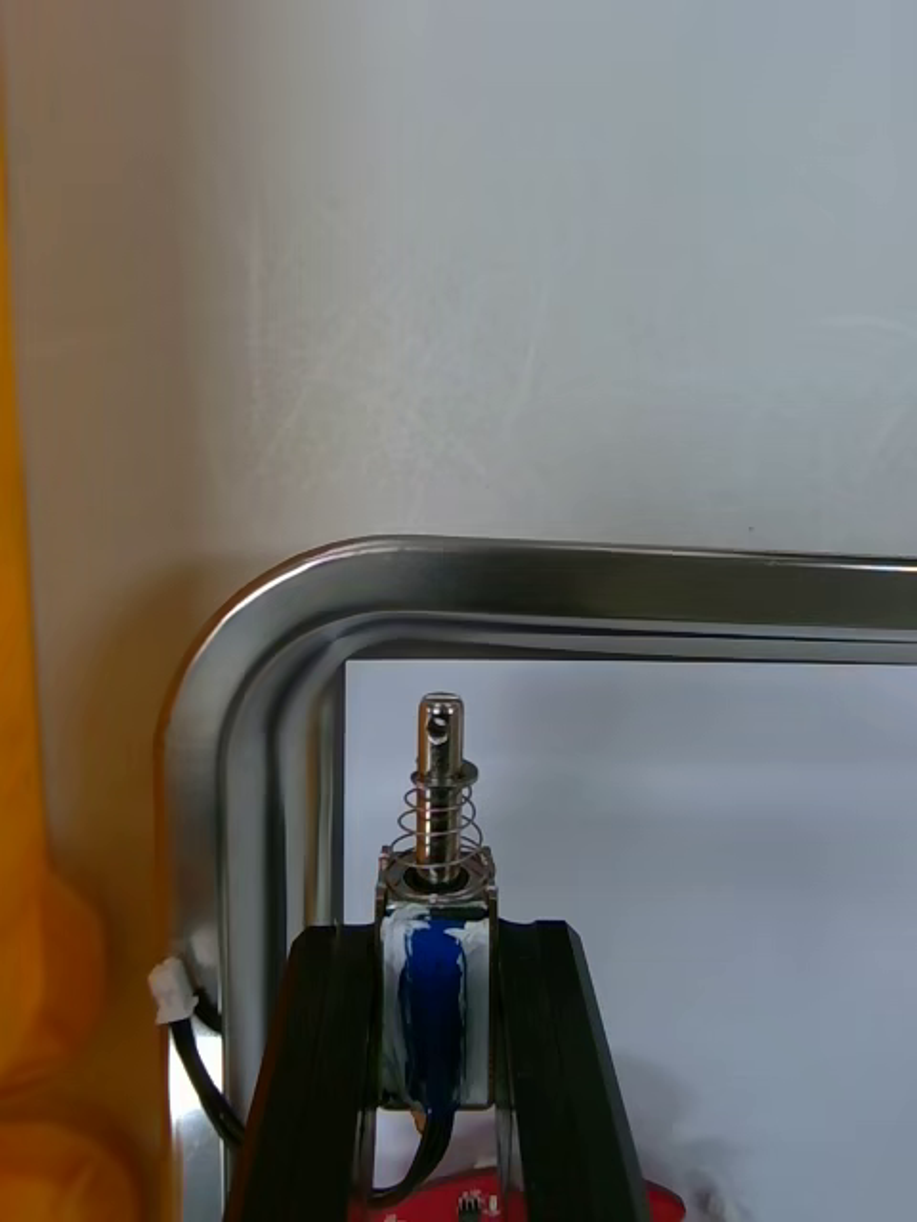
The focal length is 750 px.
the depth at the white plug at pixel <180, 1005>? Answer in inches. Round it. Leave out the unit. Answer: 5
